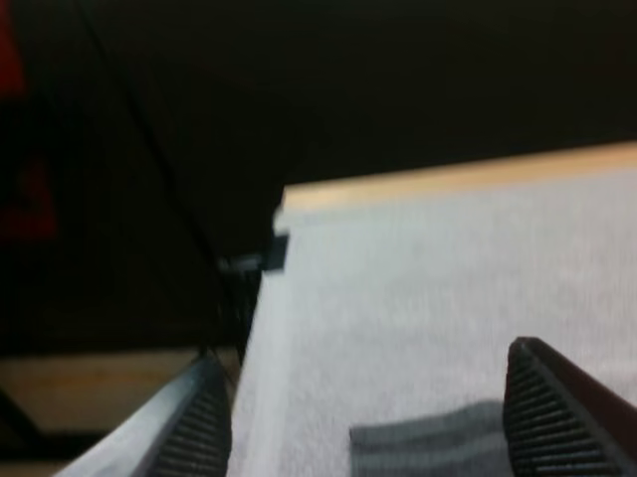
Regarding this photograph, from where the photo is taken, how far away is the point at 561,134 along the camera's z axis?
1.024m

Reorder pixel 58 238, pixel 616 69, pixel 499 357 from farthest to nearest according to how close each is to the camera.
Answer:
1. pixel 58 238
2. pixel 616 69
3. pixel 499 357

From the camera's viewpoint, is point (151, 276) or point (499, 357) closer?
point (499, 357)

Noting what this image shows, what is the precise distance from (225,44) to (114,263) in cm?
67.1

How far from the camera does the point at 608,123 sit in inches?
39.38

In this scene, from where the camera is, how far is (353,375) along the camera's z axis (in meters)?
0.582

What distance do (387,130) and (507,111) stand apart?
0.656ft

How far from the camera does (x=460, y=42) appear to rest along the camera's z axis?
0.929 metres

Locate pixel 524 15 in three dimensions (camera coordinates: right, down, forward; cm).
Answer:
(28.2, -34.1, 89.3)

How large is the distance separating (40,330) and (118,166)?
684mm

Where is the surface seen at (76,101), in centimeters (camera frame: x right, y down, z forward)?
(-46.9, -27.1, 112.4)

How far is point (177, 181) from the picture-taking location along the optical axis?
47.01 inches

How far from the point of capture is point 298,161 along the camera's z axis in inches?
44.32

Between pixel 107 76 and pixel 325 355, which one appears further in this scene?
pixel 107 76

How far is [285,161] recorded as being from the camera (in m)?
1.129

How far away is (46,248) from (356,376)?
3.581ft

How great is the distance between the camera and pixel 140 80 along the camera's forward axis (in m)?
1.048

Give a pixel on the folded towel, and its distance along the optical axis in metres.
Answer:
(429, 448), 0.498 metres
